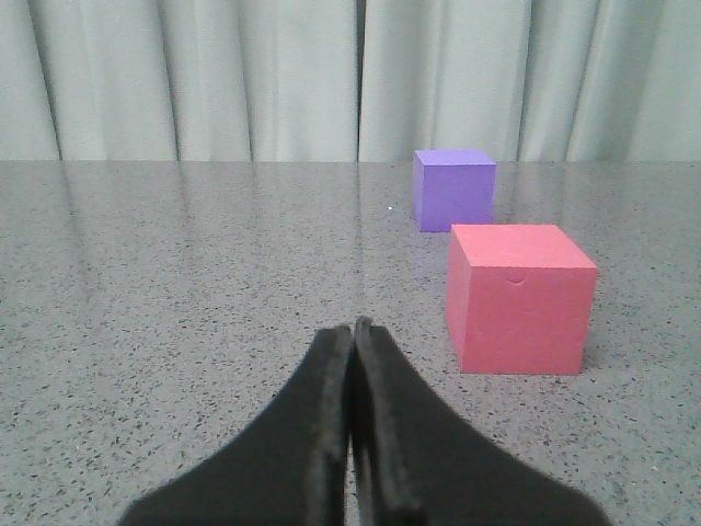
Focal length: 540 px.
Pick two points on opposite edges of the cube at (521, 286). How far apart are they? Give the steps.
Real size ≈ 8.1 cm
Endpoints: (520, 372), (522, 224)
Apparent size = √((522 - 520)² + (372 - 224)²) = 148 px
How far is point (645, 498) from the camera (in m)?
0.203
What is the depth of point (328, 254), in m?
0.425
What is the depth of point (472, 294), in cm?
26.0
